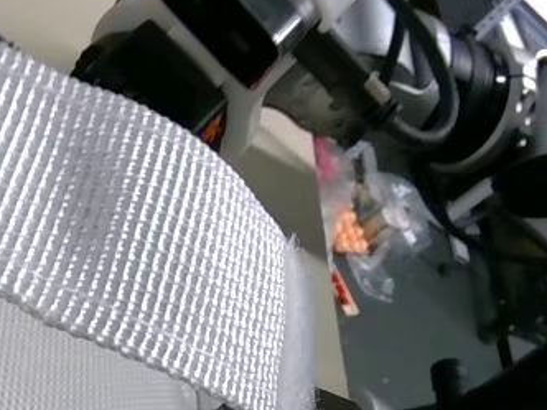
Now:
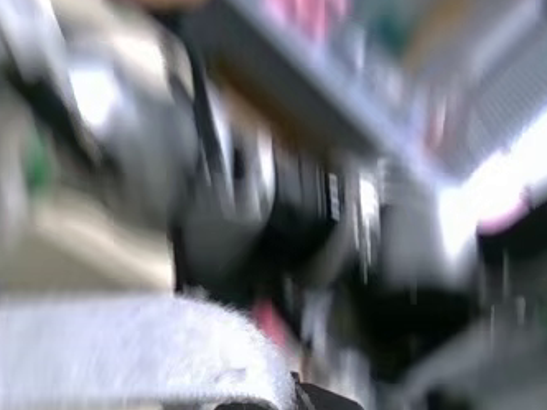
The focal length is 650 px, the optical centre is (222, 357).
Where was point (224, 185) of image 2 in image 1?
[400, 87]
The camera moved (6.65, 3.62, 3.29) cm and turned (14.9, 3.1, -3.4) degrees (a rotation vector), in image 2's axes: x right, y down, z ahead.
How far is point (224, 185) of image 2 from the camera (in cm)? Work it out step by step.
Same point in image 1: (400, 87)
Lens distortion: small
With the camera's turn undone = (400, 87) rotated by (-14.9, -3.1, 3.4) degrees = (362, 281)
Parallax in x = 362 - 224 = 138 px
Pixels from centre = 362 - 222 = 140 px
Depth = (focal length * move right - pixels from centre * move ahead) / parallax = (650 * 6.65 - 140 * 3.29) / 138 = (4322.5 - 460.6) / 138 = 3861.9 / 138 = 28.0 cm
